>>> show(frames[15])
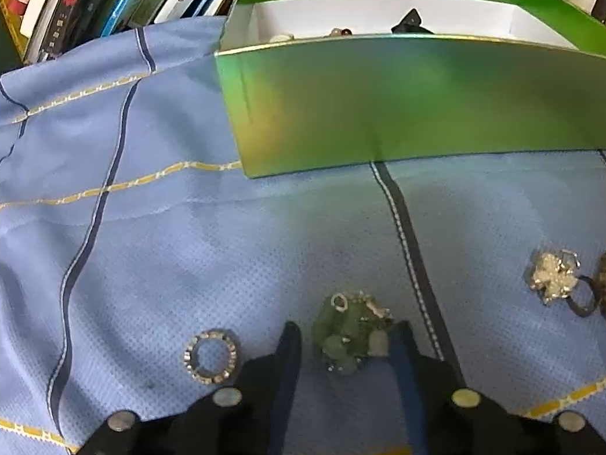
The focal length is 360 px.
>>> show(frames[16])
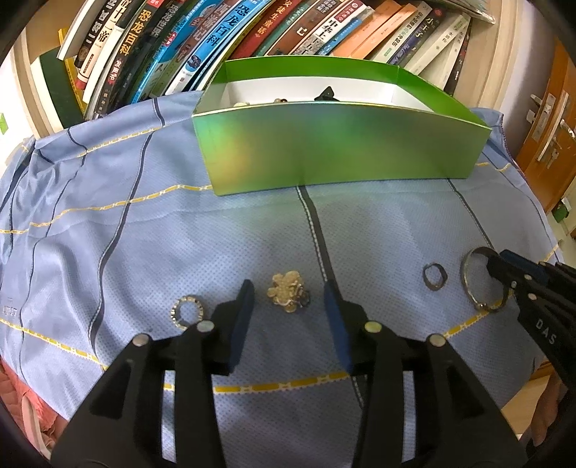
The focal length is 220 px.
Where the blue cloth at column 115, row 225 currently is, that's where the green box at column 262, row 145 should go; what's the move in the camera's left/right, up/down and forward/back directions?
Left 14.3 cm, down 5.3 cm and forward 1.8 cm
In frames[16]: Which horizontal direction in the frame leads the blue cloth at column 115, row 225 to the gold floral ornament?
Right
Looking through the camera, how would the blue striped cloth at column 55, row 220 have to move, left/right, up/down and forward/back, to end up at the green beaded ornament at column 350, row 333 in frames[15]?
Right 18.5 cm, down 4.7 cm and back 4.2 cm
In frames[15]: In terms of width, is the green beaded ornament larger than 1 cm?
Yes
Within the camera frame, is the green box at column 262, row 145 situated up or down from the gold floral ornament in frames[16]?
Up
